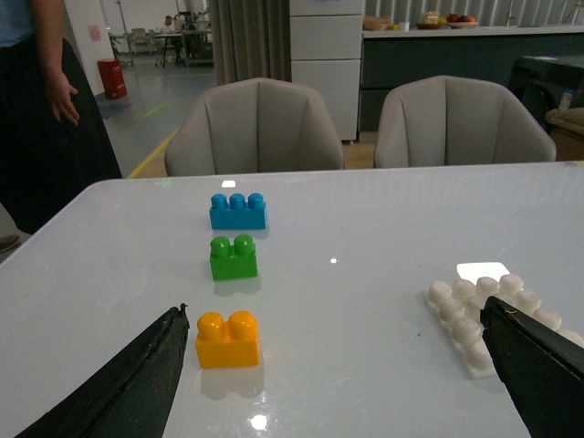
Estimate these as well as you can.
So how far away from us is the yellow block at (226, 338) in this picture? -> About 37 centimeters from the camera.
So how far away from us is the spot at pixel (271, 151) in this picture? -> About 104 centimeters from the camera.
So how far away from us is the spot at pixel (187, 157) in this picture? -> About 98 centimeters from the camera.
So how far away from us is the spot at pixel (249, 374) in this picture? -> About 38 centimeters from the camera.
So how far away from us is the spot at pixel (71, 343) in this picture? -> About 43 centimeters from the camera.
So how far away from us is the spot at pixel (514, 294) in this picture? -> About 44 centimeters from the camera.
